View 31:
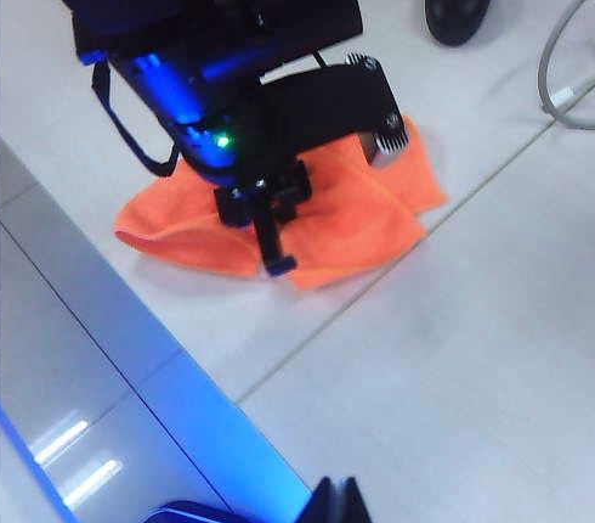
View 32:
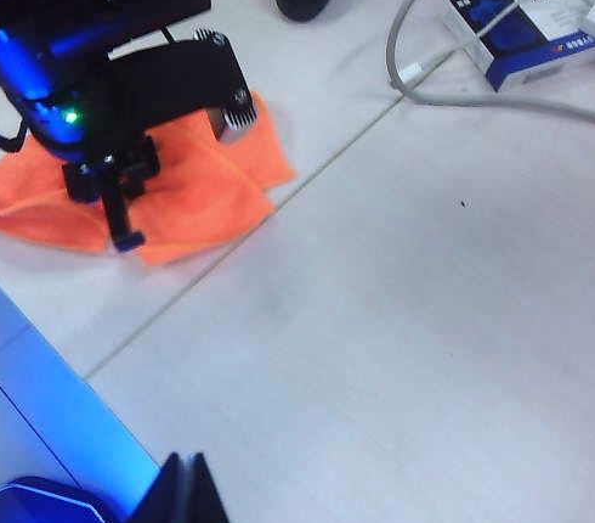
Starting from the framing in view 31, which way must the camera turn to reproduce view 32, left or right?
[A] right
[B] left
A
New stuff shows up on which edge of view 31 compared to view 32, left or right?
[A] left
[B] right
A
